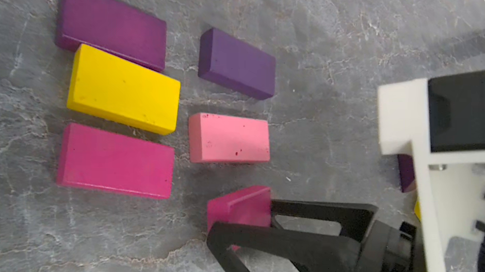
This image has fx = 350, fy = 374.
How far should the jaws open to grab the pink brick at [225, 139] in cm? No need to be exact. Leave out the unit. 3
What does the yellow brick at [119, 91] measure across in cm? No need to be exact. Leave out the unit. 3
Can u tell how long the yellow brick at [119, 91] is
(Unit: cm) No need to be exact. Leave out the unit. 6
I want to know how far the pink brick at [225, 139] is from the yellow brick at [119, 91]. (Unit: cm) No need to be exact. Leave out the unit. 8
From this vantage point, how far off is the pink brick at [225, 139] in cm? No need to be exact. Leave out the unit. 23
